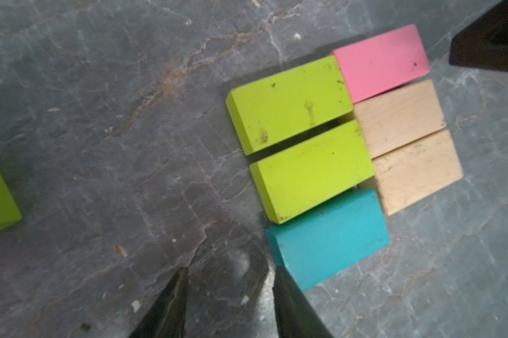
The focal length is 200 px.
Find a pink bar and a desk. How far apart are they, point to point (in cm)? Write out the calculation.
Pink bar: pixel (381, 61), depth ≈ 11.0 cm
Desk: pixel (97, 122), depth ≈ 9.2 cm
Gap across the image ≈ 15.1 cm
Depth gap = 11.0 - 9.2 = 1.8 cm
Straight-line distance = sqrt(gap across the image^2 + depth gap^2) = sqrt(15.1^2 + 1.8^2) = 15.2 cm
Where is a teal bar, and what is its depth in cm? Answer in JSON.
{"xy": [329, 238], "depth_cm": 9.7}
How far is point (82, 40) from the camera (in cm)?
9.3
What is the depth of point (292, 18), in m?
0.116
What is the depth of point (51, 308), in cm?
8.5
